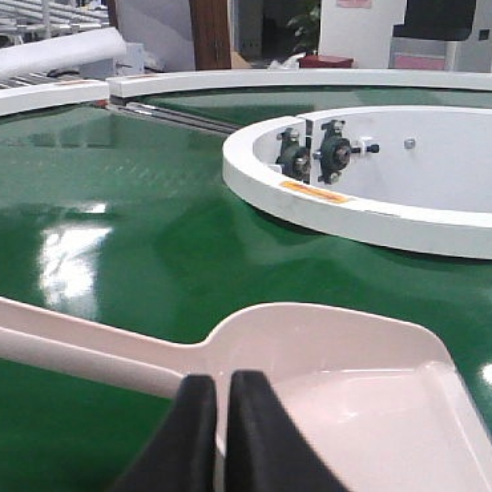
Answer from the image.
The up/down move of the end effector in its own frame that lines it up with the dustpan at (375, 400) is 15.4 centimeters down.
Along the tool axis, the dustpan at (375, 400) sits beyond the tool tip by 22.8 centimeters.
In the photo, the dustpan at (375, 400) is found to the right of the gripper.
